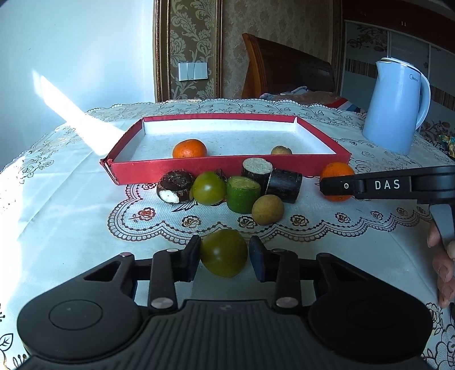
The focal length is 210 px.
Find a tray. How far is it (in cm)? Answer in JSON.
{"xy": [227, 167], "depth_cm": 23.8}
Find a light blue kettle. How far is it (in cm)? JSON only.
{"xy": [395, 105], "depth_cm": 35.1}
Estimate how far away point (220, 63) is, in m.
1.01
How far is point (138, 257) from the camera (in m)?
0.15
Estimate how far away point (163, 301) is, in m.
0.06
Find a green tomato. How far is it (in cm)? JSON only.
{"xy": [223, 253], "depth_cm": 12.9}
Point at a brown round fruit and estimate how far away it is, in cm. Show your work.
Location: (267, 209)
Endpoints: (251, 214), (283, 204)
Apparent span = √((283 − 251)² + (214 − 204)²) = 34 px
True span ≈ 3.1 cm
Depth = focal length × true span / apparent span = 210 × 3.1 / 34 = 19.1 cm
